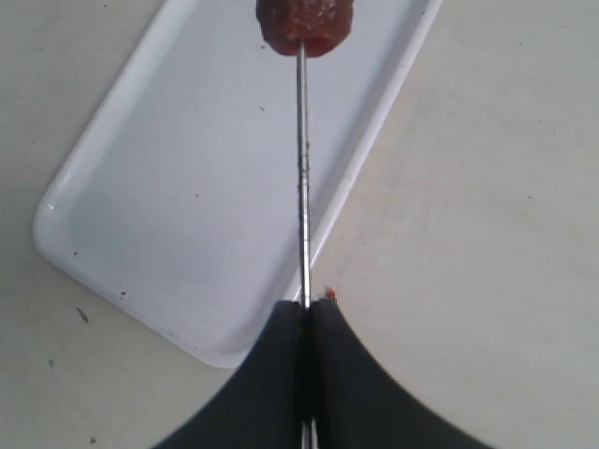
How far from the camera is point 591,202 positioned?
203 millimetres

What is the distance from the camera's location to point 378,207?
0.236 m

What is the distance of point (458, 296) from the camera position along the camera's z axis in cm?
20.8

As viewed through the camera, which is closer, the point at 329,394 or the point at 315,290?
the point at 329,394

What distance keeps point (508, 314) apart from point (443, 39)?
151mm

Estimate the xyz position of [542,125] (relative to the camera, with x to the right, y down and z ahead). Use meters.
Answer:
(0.117, -0.039, 0.223)

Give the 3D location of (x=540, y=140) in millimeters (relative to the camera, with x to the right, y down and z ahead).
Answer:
(115, -31, 220)

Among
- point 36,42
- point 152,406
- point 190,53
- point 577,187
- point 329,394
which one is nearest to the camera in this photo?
point 329,394

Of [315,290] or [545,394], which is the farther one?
[315,290]

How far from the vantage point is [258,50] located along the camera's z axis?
300mm

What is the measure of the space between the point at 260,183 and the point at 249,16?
127 mm

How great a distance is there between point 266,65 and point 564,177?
0.591 feet

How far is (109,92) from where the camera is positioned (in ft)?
1.065

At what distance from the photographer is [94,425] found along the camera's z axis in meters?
0.251

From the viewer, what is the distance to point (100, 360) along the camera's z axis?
0.263 metres

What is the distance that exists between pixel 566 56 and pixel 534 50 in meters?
0.015

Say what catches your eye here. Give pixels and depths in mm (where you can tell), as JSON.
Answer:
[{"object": "date", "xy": [306, 24], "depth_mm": 108}, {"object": "skewer", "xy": [301, 179]}]

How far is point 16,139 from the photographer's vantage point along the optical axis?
355 millimetres
